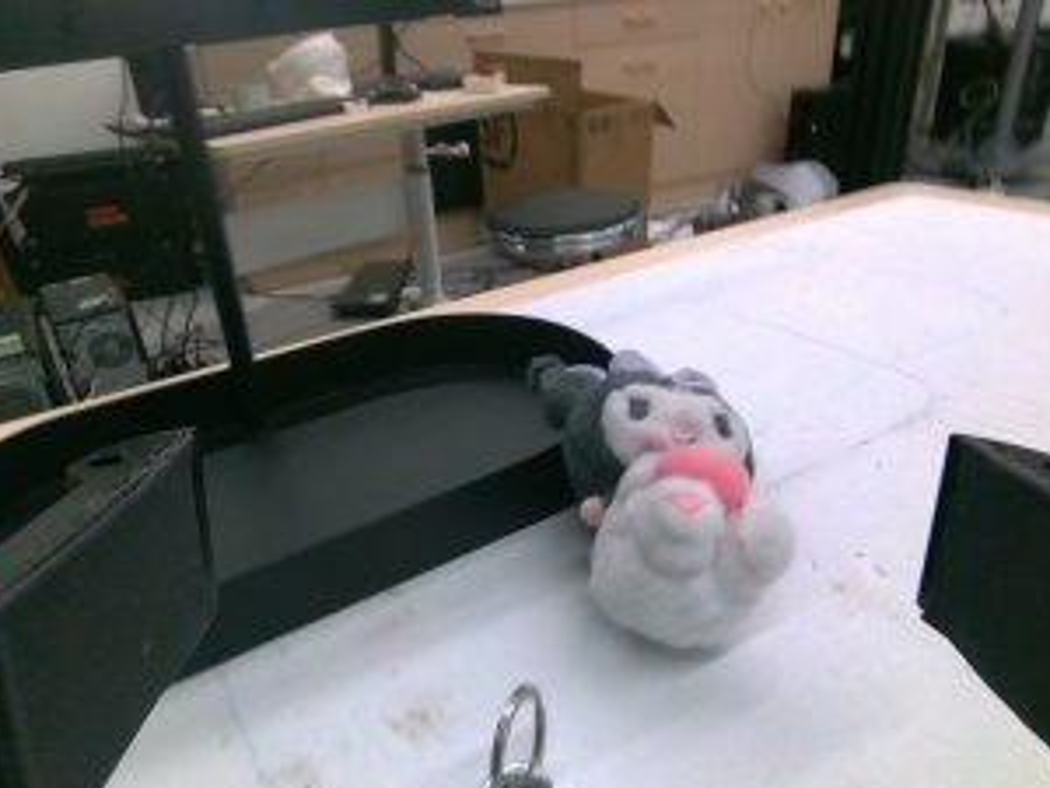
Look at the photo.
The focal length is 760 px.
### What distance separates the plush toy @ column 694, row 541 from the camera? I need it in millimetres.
Approx. 199 millimetres

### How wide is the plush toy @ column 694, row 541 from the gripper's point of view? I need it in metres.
Approx. 0.055 metres

